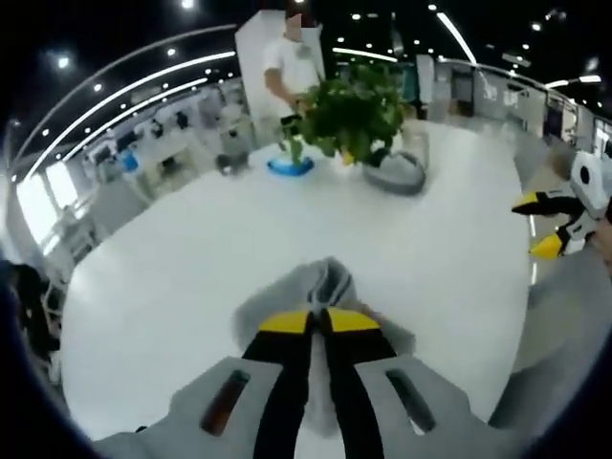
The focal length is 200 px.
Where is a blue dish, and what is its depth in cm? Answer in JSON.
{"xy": [279, 166], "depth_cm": 69.4}
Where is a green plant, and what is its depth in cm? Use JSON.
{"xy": [354, 110], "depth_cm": 43.2}
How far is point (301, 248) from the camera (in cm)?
40.3
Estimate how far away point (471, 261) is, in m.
0.298
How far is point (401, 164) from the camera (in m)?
0.477
